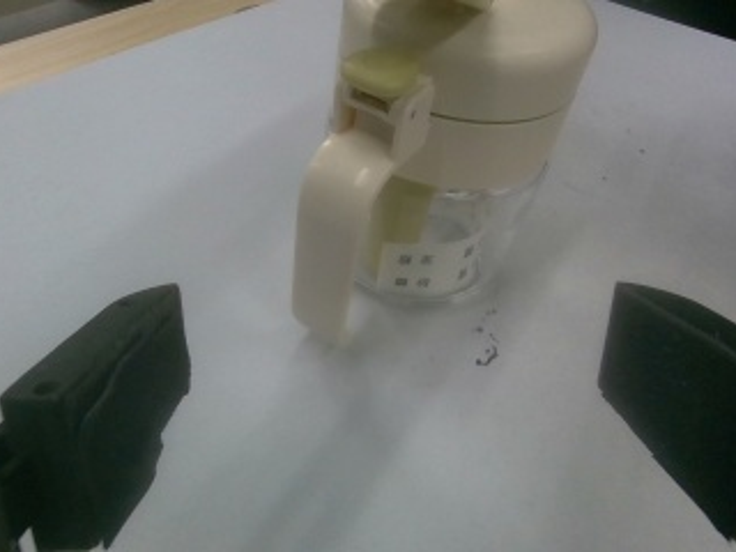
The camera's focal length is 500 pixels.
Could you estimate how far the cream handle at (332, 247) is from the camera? 14.7 cm
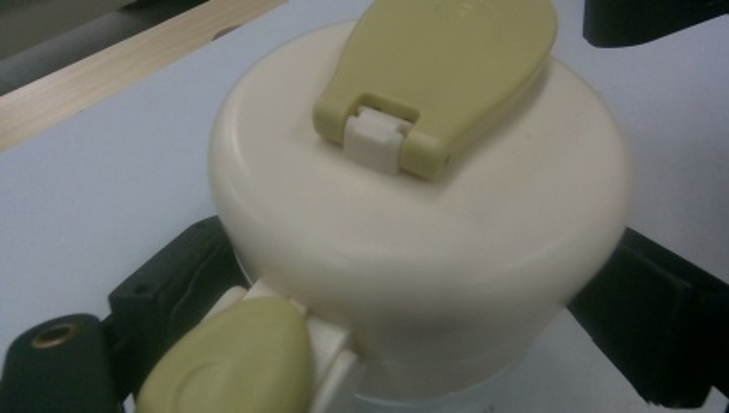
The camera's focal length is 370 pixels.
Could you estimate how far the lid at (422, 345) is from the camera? 4.9 cm
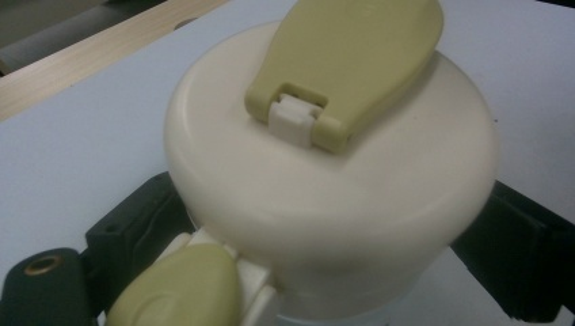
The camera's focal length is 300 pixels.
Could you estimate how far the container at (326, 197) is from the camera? 4.6 cm
